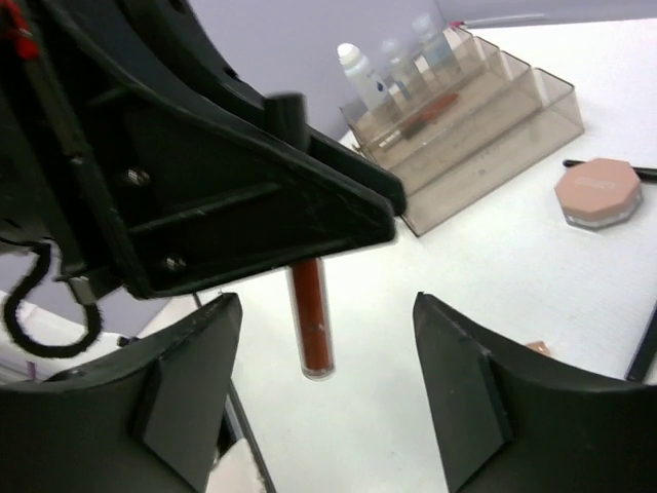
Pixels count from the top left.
To center on the pink compact, the arm must translate right.
The gap between the jaw tips and the tube is about 1.1 cm.
Depth-wise, along the approach, the pink compact lies in front of the fingers by 19.4 cm.
